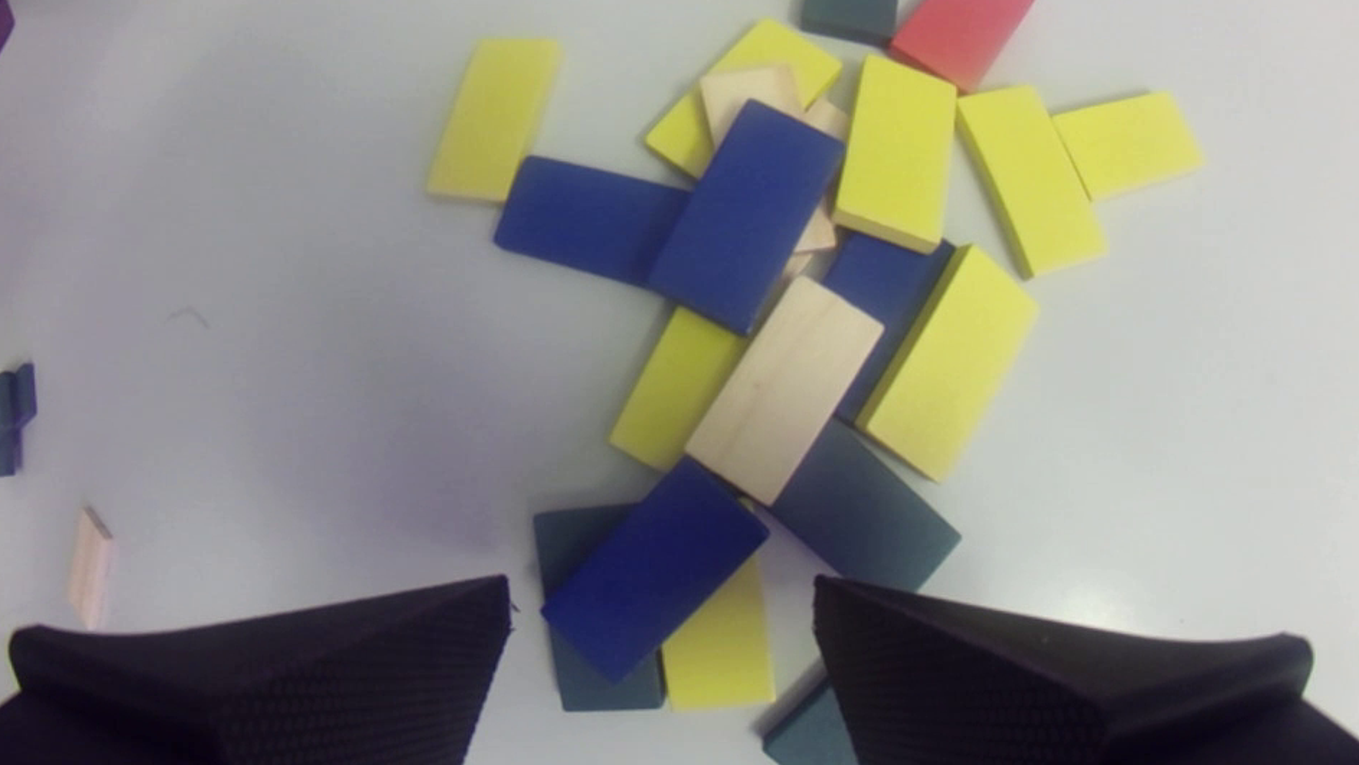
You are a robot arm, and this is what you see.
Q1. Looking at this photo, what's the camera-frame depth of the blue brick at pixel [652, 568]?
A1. The camera is 4.7 inches from the blue brick at pixel [652, 568].

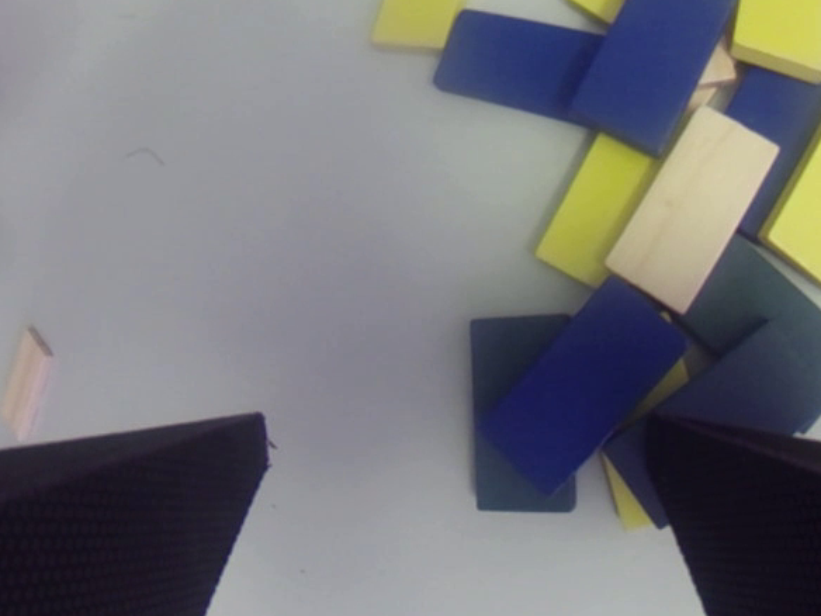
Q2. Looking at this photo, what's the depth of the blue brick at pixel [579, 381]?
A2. The camera is 4.9 inches from the blue brick at pixel [579, 381].

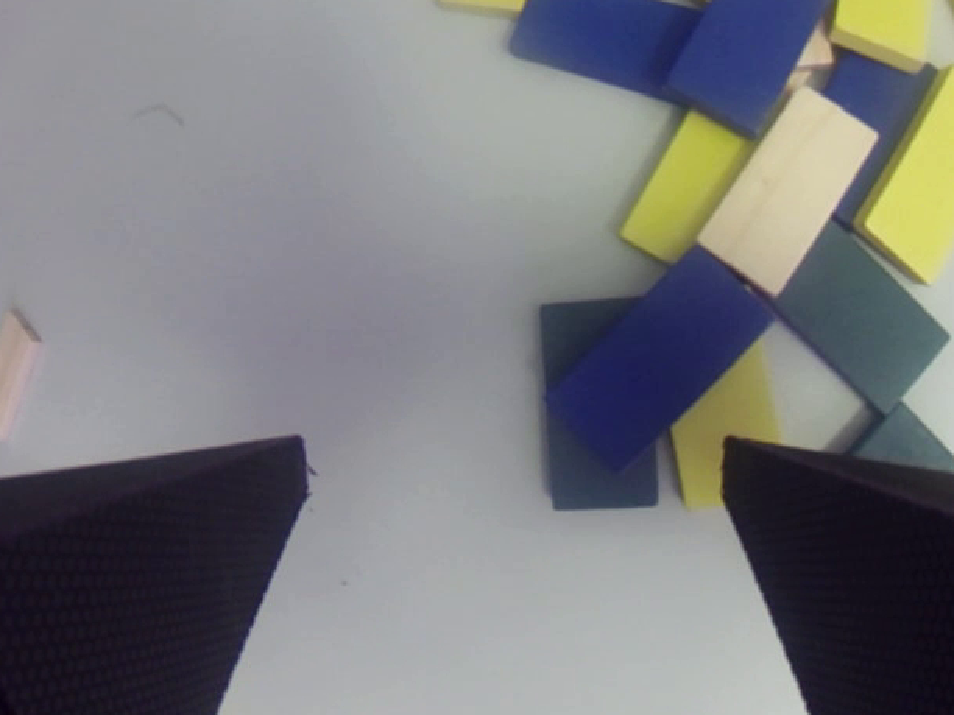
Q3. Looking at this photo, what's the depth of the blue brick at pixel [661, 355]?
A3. The camera is 5.2 inches from the blue brick at pixel [661, 355].

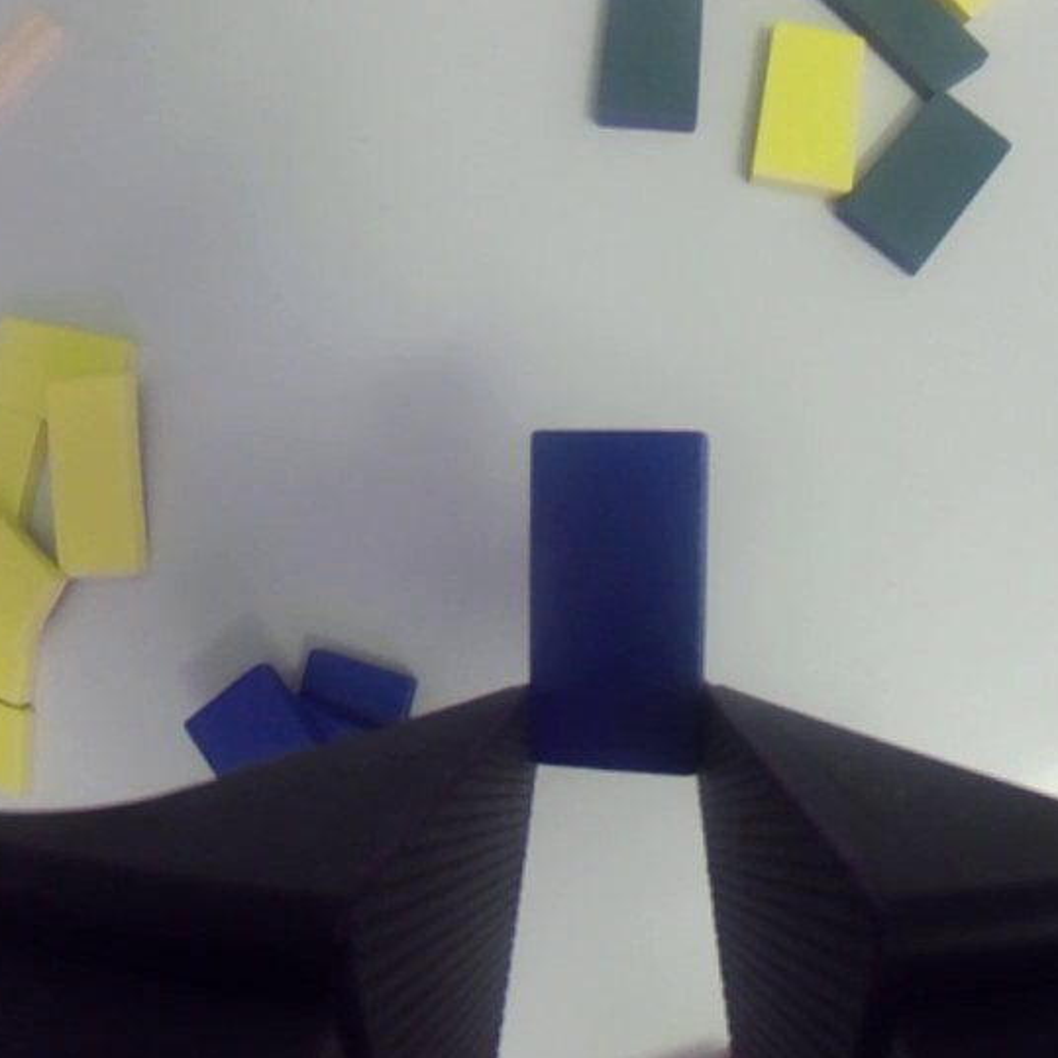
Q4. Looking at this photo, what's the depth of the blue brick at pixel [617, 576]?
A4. The camera is 4.8 inches from the blue brick at pixel [617, 576].

